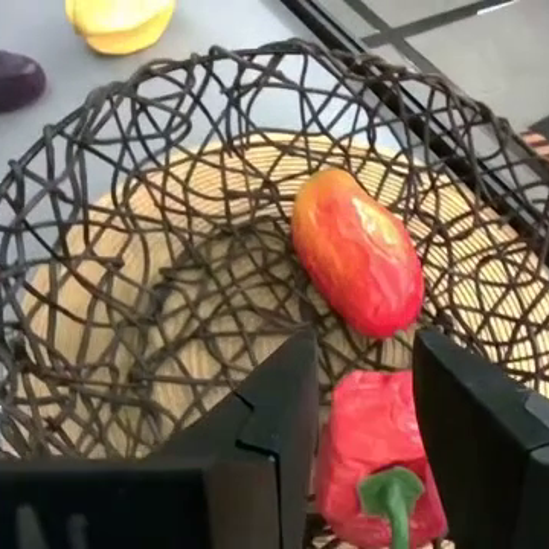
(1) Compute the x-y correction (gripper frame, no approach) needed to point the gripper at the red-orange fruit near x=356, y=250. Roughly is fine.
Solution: Right: 0.01 meters, then down: 0.03 meters.
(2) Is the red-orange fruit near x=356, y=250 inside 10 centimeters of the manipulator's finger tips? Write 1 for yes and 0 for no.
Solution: 0
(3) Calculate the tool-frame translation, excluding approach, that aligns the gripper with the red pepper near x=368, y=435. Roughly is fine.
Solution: Right: 0.01 meters, then down: 0.09 meters.
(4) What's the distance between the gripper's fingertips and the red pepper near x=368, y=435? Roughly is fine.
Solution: 0.12 meters.
